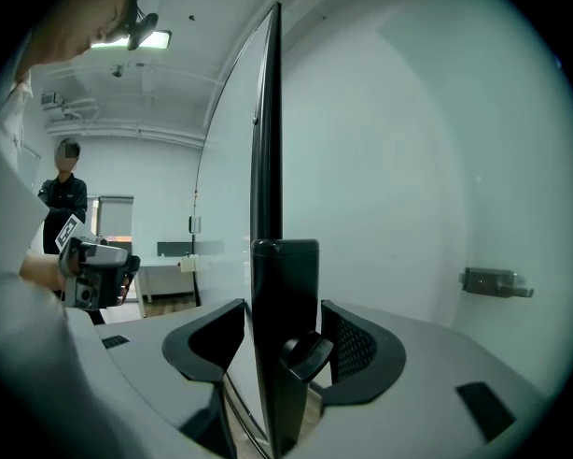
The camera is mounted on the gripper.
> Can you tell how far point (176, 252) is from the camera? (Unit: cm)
About 198.3cm from the camera.
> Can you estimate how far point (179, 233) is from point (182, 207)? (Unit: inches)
About 17.7in apart.
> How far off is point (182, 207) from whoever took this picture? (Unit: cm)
It's about 213.4cm away.
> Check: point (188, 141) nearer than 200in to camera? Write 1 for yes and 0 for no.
1
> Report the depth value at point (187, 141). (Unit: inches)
Point (187, 141) sits about 76.9in away.
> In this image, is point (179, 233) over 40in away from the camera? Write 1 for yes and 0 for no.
1
